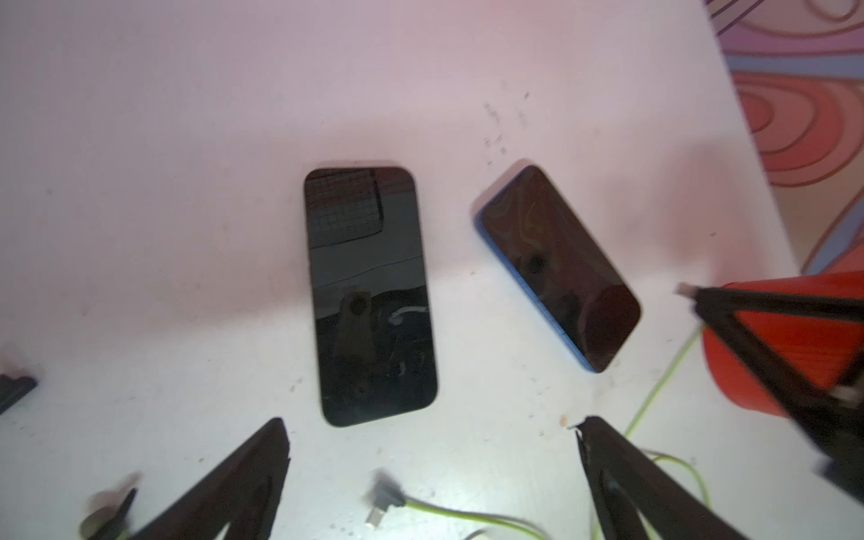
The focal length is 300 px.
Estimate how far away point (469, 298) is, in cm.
21.4
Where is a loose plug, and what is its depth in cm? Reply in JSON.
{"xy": [388, 496], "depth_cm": 18.1}
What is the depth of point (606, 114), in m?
0.274
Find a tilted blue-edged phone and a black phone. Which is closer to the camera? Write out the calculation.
Tilted blue-edged phone: at (559, 266), depth ≈ 23.1 cm
Black phone: at (372, 295), depth ≈ 19.2 cm
Depths: 19.2 < 23.1
Closer: black phone
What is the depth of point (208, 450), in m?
0.162
